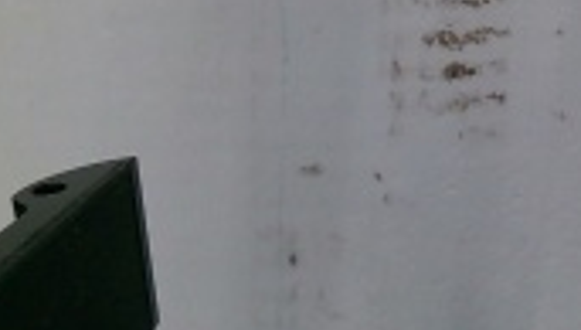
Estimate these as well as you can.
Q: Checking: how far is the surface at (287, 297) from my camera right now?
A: 25.9cm
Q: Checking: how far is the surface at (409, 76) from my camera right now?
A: 24.5cm
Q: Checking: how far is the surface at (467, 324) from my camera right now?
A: 24.2cm
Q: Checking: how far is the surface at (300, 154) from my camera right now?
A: 25.7cm
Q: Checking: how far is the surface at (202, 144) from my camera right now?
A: 26.7cm
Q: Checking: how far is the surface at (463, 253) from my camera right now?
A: 24.2cm
